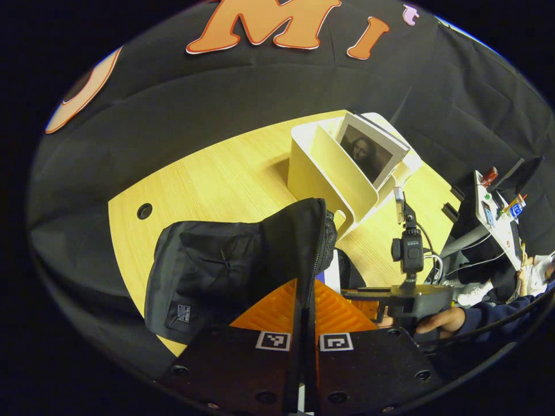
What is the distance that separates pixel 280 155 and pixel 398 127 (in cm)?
85.8

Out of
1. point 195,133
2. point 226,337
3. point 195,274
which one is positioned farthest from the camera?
point 195,133

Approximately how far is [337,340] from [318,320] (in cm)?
2.3

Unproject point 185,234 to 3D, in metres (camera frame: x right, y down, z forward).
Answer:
(-0.196, 0.061, 0.353)

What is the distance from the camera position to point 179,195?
0.491 m

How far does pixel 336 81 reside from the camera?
20.49 inches

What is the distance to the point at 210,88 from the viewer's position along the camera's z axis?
0.369m

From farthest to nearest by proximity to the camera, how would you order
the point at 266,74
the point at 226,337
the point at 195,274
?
the point at 266,74
the point at 195,274
the point at 226,337

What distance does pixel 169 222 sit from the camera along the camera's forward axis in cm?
44.1

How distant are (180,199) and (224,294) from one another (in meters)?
0.334

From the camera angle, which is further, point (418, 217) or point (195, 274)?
point (418, 217)

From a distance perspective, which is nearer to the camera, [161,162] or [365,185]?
[365,185]

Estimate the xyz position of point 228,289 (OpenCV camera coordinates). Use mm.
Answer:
(-96, 167, 303)

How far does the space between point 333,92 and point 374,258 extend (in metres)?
0.705

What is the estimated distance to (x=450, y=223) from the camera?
449 millimetres

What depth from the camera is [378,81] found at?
53.9cm

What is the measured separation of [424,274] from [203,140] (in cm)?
82.3

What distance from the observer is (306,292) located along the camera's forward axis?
0.362 feet

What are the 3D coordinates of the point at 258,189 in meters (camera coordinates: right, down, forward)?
(-0.052, -0.056, 0.500)

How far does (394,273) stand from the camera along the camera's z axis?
36.8cm

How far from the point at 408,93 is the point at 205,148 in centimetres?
103.9

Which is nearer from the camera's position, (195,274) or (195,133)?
(195,274)

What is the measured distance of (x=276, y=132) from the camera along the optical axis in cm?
64.9
